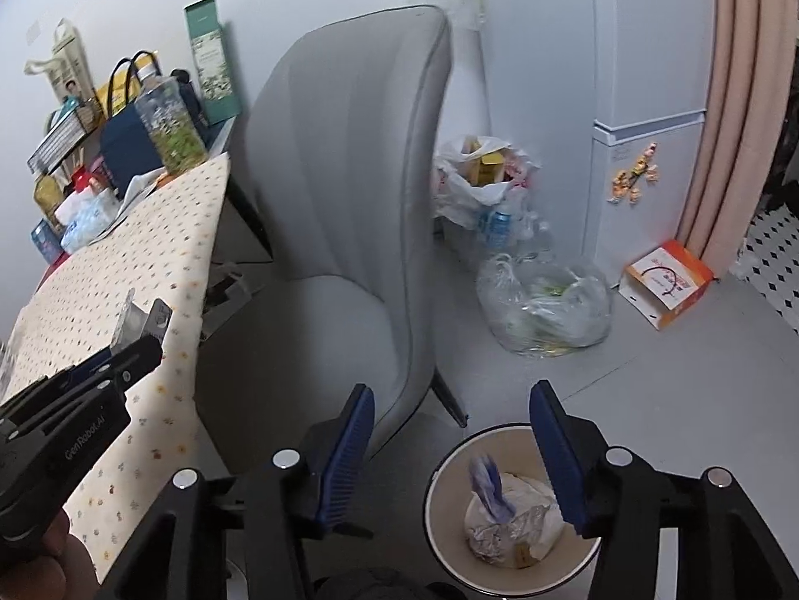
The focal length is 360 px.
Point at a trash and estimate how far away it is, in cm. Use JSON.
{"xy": [543, 307], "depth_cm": 89.1}
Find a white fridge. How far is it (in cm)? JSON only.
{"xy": [621, 57], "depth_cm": 54.4}
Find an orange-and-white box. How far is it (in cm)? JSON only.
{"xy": [667, 280], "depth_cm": 97.4}
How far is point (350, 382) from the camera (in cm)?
53.1
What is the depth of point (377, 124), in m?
0.400
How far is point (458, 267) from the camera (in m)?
1.285
